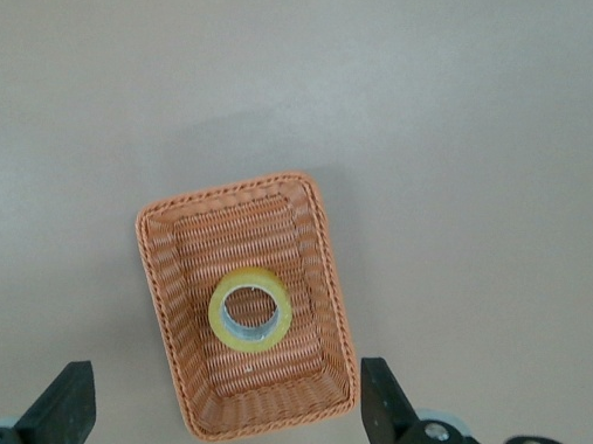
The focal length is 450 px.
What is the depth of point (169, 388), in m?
0.671
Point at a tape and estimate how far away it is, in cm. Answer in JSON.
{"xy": [243, 338], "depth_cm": 63.2}
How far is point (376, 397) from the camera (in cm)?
12.8
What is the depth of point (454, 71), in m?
0.625
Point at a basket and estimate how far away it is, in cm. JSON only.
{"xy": [263, 221], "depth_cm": 64.8}
